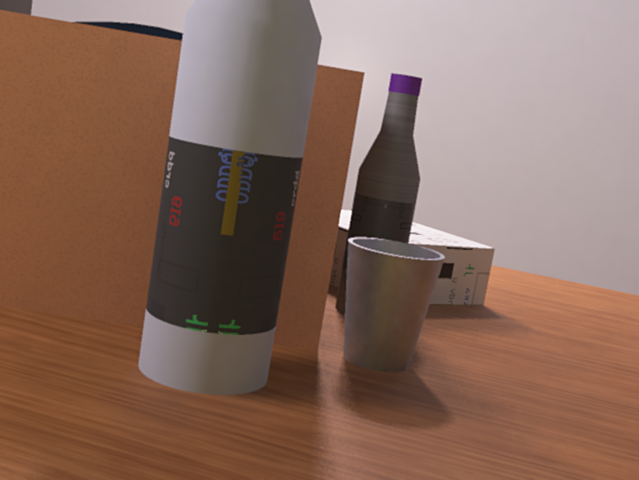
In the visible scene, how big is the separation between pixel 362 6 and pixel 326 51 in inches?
10.76

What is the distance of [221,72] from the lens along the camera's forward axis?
50.1 centimetres

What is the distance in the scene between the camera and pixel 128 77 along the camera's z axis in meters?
0.622

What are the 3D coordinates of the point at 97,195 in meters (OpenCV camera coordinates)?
(-0.168, -0.034, 0.634)

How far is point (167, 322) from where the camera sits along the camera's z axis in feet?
1.739

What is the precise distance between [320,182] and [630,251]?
383.2 centimetres

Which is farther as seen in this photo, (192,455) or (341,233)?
(341,233)

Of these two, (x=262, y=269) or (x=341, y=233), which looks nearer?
(x=262, y=269)

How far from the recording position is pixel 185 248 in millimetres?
520

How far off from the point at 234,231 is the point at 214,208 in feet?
0.061

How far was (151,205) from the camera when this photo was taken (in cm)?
63.8

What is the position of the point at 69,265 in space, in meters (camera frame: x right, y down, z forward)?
(-0.192, 0.020, 0.642)

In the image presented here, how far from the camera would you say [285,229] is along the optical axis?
540 millimetres

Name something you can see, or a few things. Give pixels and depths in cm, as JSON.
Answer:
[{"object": "bottle", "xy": [387, 176], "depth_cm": 77.4}]

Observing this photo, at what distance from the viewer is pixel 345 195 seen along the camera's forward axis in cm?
417.7

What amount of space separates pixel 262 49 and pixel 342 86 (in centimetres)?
14.5

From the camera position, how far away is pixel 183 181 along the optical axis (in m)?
0.518

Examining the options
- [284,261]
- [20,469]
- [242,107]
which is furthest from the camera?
[284,261]
